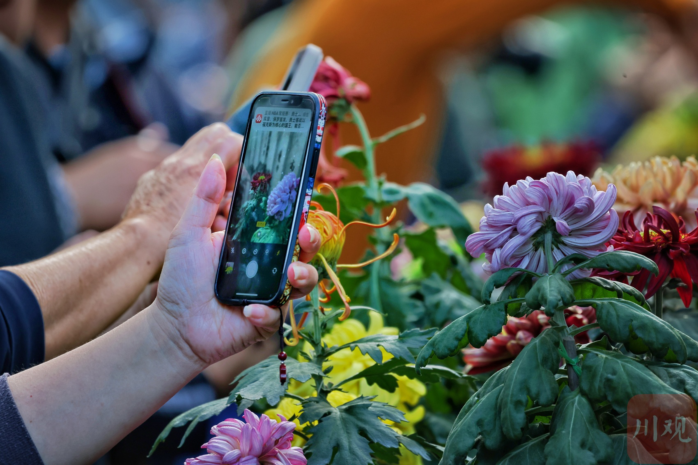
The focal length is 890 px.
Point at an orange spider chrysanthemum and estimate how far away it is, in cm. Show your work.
Location: (334, 253)
Edges: (297, 342), (336, 193)
Span in the image = sqrt((336 - 297)^2 + (342 - 193)^2) = 154 px
Actual span: about 10.6 cm
Distance from the camera = focal length * actual span / span in the image = 890 * 10.6 / 154 = 61.3 cm
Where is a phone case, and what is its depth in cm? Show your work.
Location: (300, 208)
Edges: (267, 304), (317, 95)
Span in the image = sqrt((317 - 267)^2 + (304 - 95)^2) = 215 px
Actual span: about 14.1 cm
Distance from the camera = focal length * actual span / span in the image = 890 * 14.1 / 215 = 58.4 cm
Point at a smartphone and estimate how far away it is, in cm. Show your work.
Location: (272, 198)
Edges: (244, 304), (295, 93)
Span in the image = sqrt((295 - 244)^2 + (304 - 93)^2) = 217 px
Actual span: about 14.5 cm
Distance from the camera = focal length * actual span / span in the image = 890 * 14.5 / 217 = 59.5 cm
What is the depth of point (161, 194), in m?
0.84
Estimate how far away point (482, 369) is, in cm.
64.5
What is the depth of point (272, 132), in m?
0.61
